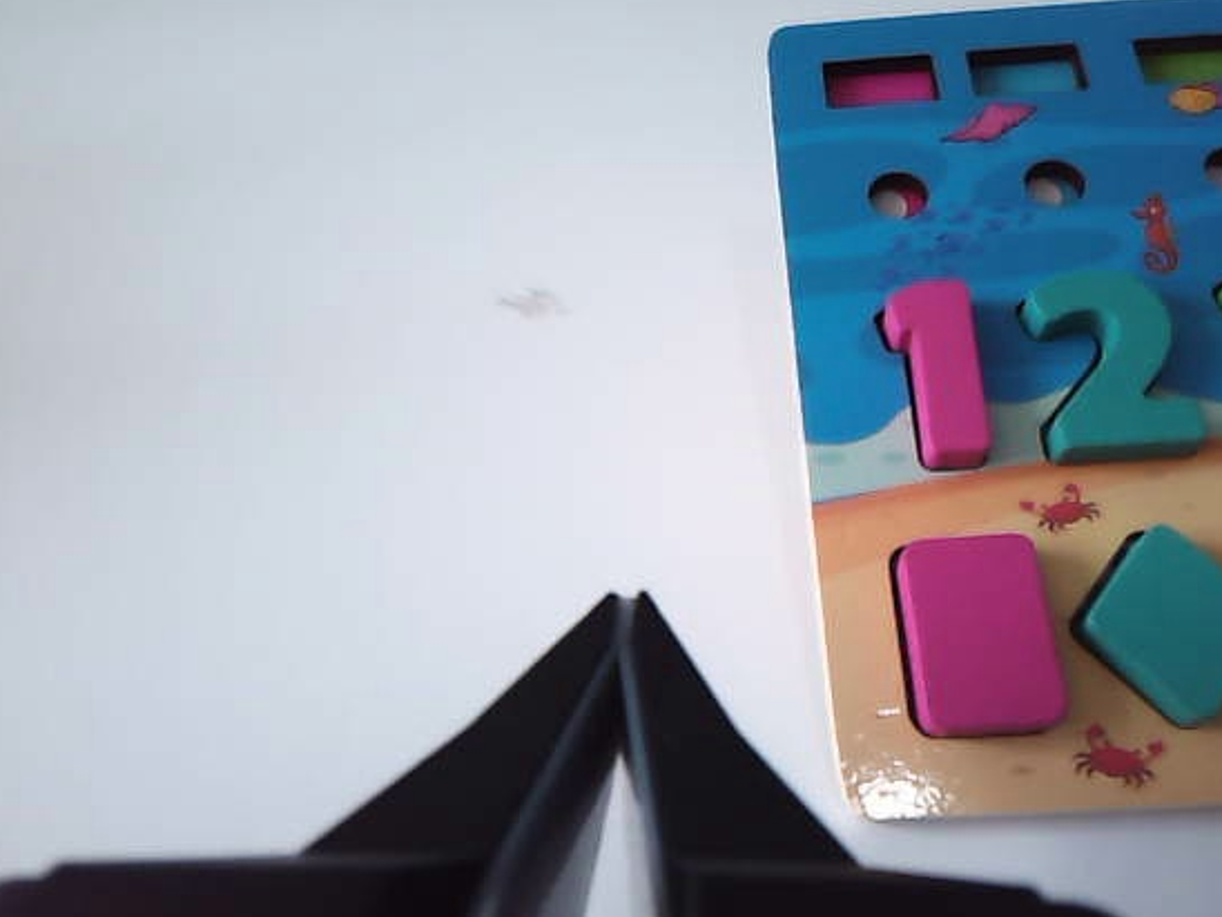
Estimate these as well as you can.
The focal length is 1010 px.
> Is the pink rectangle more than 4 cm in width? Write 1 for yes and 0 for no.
0
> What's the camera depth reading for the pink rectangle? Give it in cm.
18.0
